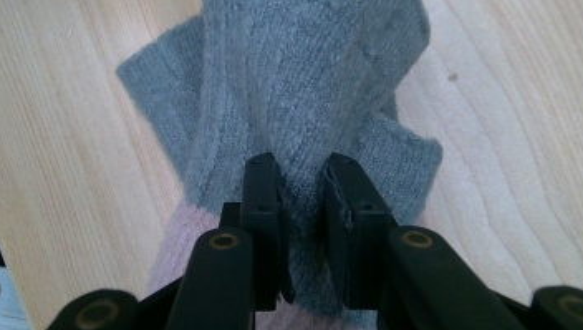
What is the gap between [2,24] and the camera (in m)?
0.165

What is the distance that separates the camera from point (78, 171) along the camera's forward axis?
0.170 meters

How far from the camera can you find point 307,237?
98 millimetres

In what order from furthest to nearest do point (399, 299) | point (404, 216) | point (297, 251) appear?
point (404, 216)
point (297, 251)
point (399, 299)

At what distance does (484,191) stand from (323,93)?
115mm

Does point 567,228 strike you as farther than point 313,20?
Yes

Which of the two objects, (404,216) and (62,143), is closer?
(404,216)

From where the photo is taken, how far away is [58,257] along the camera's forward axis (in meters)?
0.172

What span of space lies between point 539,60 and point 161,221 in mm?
189

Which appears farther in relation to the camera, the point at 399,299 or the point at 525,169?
the point at 525,169

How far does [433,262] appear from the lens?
64 millimetres

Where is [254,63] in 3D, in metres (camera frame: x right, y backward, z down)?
(-0.010, -0.093, -0.026)

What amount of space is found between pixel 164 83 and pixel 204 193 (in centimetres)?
6.1

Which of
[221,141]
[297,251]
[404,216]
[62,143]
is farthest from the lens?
[62,143]

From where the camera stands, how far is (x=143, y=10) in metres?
0.165

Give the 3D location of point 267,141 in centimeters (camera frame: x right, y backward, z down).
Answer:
(-0.7, -10.1, -0.7)

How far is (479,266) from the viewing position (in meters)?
0.172

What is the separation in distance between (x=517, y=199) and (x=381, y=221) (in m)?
0.128

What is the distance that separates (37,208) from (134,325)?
0.515ft

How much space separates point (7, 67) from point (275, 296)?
0.180m

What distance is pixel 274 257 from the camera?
76 mm

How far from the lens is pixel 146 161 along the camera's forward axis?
169 mm

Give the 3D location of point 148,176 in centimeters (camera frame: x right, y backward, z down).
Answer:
(-6.9, -17.0, 0.6)
